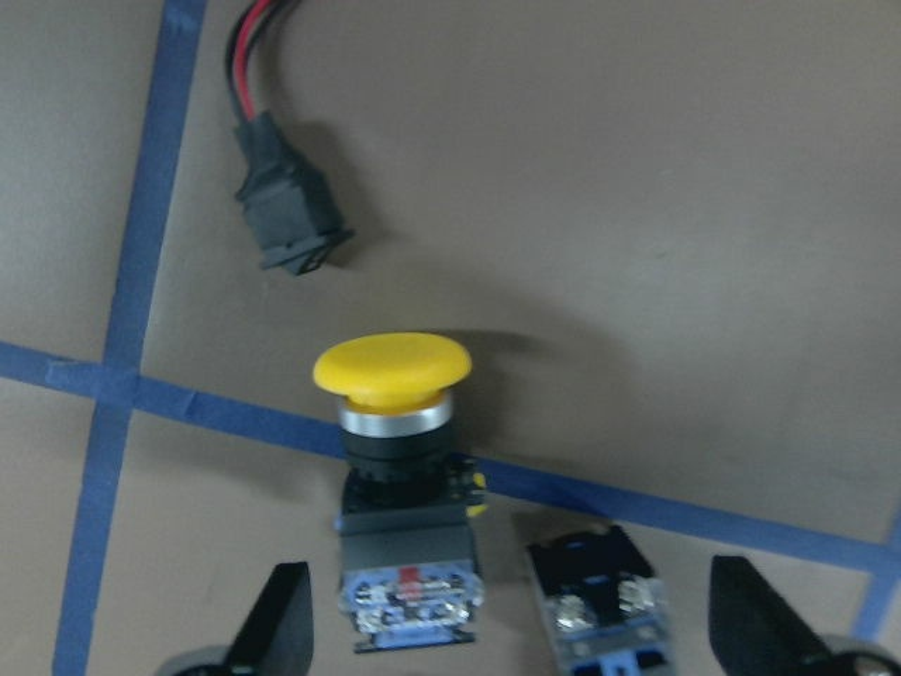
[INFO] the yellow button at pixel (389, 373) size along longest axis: 3.8 centimetres.
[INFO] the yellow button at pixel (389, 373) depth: 15.5 centimetres.
